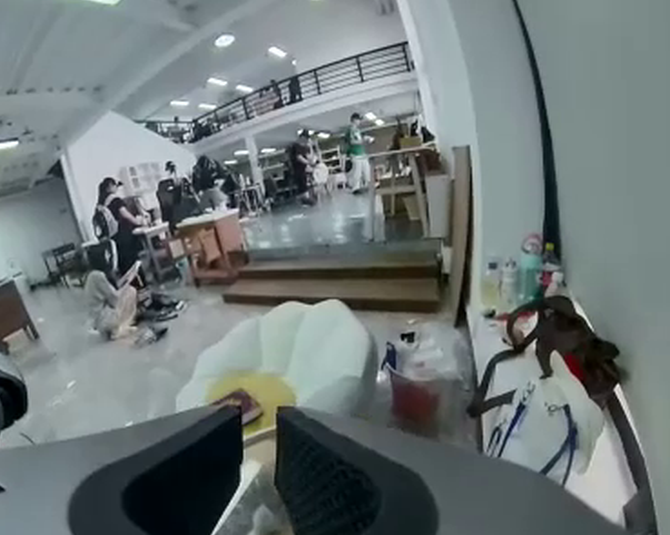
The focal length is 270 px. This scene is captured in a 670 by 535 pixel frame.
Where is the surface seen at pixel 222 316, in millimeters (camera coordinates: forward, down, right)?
(2154, 417, -931)

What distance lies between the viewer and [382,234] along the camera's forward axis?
278.4 cm

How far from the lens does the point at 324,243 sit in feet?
9.34

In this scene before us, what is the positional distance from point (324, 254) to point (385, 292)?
85.3cm

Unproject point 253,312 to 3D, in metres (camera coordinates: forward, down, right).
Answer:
(2.165, 0.375, -0.657)

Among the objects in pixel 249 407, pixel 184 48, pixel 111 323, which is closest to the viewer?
pixel 249 407

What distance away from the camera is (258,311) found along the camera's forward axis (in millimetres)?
2169

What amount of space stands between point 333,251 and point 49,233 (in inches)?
213.97

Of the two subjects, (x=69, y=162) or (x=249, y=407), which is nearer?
(x=249, y=407)

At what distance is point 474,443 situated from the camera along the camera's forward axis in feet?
3.05

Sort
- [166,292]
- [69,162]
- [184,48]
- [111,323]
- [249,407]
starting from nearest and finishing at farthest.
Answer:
[249,407] < [111,323] < [184,48] < [166,292] < [69,162]

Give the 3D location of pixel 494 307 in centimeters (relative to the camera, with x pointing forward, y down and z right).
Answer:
(103.3, 14.4, 61.2)

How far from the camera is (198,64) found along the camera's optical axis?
4096mm

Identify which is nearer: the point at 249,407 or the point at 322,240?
the point at 249,407

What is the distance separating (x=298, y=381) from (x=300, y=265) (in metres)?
1.53

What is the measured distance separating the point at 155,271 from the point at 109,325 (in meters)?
1.45

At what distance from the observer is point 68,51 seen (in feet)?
4.84

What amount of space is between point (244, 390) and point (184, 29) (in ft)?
10.22

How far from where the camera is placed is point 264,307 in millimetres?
2230

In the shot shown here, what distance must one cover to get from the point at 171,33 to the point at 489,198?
124.43 inches

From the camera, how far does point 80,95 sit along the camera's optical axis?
88.97 inches

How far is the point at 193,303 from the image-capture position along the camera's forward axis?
2.42 metres

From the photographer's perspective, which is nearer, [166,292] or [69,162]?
[166,292]
